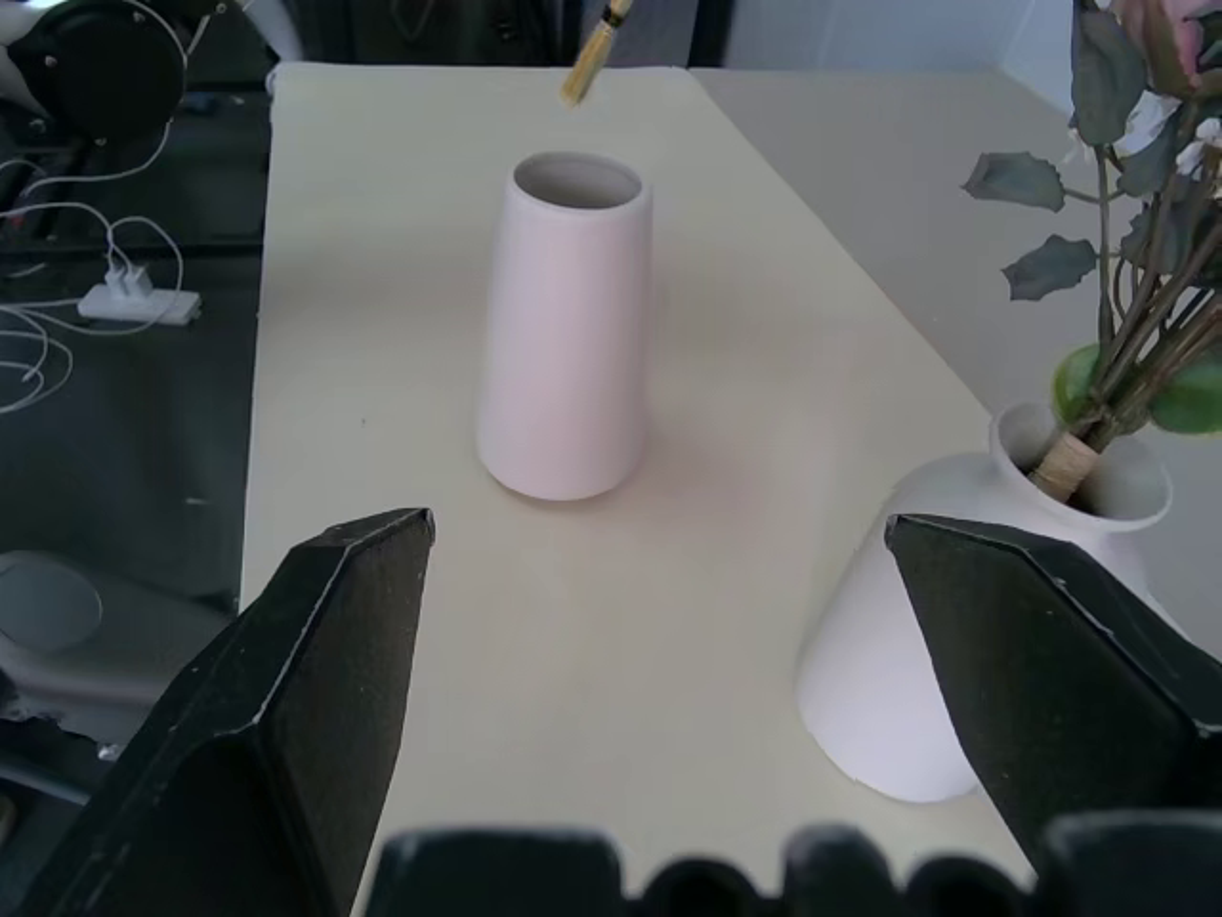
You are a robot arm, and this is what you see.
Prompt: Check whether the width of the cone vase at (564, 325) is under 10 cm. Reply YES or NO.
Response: YES.

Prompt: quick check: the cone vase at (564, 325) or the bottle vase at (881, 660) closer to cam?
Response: The bottle vase.

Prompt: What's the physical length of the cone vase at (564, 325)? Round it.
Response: Roughly 14 cm.

